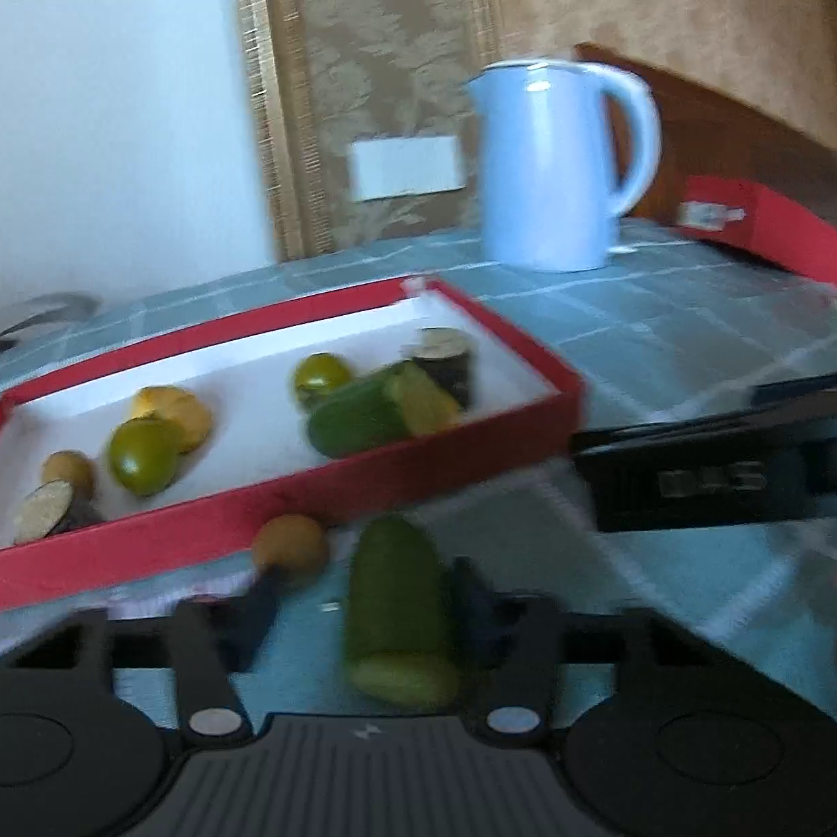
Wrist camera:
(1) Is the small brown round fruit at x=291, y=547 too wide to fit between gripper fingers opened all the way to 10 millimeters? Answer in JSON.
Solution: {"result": true}
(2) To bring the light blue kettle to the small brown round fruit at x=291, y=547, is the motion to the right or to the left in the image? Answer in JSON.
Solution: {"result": "left"}
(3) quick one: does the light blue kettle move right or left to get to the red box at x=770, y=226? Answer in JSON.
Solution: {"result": "right"}
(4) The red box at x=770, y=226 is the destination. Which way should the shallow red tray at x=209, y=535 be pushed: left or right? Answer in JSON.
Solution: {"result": "right"}
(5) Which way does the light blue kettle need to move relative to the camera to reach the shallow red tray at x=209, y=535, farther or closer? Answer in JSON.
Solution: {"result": "closer"}
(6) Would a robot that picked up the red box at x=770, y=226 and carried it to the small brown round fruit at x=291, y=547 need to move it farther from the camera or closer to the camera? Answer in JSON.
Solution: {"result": "closer"}
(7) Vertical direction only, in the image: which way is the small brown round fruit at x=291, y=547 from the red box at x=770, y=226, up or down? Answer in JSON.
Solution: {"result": "down"}
